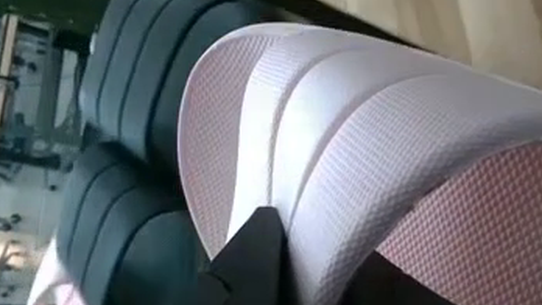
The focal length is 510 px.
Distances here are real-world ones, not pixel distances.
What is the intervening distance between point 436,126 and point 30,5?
533 mm

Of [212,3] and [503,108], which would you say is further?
[212,3]

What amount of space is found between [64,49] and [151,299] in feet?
12.151

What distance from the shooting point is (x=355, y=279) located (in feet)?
0.239

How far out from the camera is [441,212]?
123 mm

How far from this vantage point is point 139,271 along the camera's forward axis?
0.802 ft

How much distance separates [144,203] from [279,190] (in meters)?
0.160

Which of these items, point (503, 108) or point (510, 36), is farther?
point (510, 36)

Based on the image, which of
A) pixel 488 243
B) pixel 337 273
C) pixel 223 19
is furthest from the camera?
pixel 223 19

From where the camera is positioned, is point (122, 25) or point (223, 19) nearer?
point (223, 19)

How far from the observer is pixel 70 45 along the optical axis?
11.443 ft

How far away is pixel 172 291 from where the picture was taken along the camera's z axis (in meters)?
0.240

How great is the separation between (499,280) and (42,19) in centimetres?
53.7

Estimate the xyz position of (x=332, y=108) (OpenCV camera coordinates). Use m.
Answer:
(0.012, -0.009, 0.098)

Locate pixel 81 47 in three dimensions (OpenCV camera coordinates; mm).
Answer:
(-1344, -745, 3509)

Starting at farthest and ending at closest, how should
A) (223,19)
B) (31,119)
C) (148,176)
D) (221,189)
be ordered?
(31,119) > (148,176) > (223,19) > (221,189)

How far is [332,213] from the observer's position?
8.1 centimetres

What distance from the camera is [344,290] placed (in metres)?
0.072

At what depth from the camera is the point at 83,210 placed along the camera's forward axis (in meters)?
0.269

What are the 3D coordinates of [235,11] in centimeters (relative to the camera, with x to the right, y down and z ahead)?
(-1.6, -6.5, 23.0)

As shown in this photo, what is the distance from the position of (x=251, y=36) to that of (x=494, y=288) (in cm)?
9.1

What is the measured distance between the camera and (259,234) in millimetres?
90

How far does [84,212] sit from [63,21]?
34.7 centimetres
